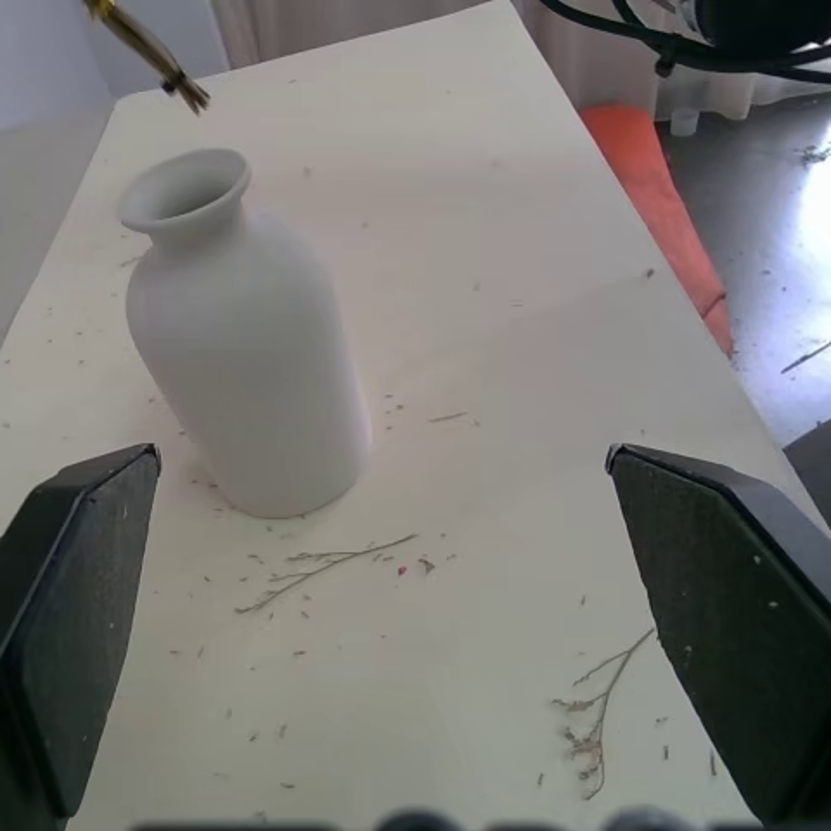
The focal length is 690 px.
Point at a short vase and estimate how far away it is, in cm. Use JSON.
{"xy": [250, 354], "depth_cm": 22.6}
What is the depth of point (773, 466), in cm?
25.1
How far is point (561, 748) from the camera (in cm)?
20.6
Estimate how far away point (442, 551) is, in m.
0.261
